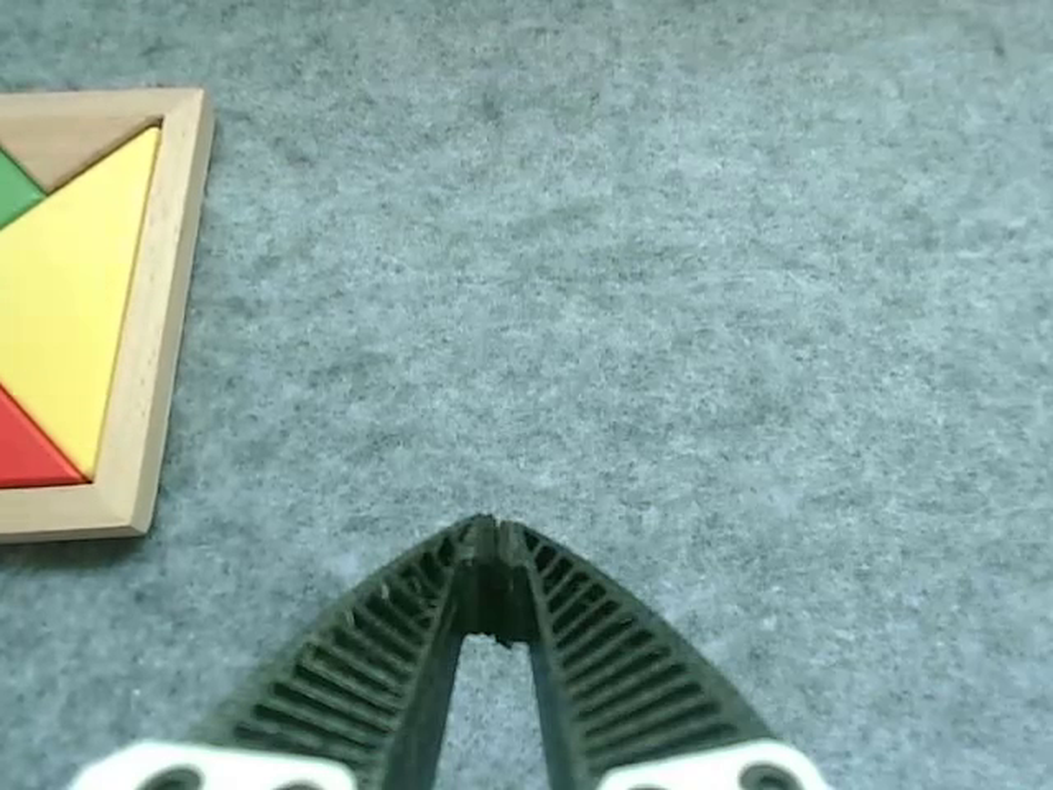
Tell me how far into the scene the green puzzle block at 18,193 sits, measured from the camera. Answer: around 185 millimetres
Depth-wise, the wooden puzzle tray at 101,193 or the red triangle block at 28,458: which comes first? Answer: the red triangle block
